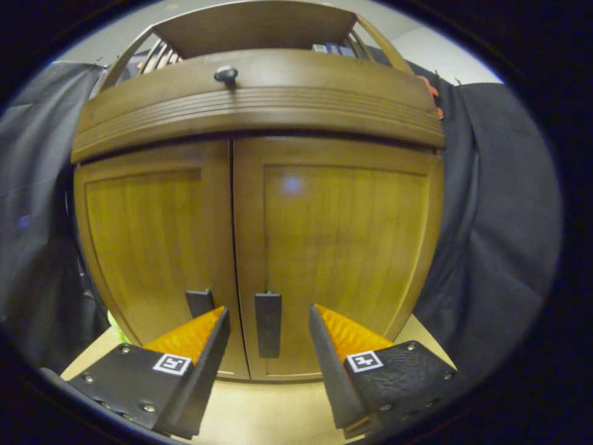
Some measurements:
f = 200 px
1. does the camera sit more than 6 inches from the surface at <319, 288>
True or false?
true
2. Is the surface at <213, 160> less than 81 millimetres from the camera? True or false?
false
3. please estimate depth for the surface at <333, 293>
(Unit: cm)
Close to 23.3 centimetres.
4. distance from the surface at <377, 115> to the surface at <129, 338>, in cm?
59.3 centimetres or so.
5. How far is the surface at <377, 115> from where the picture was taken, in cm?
That's 17.5 centimetres.
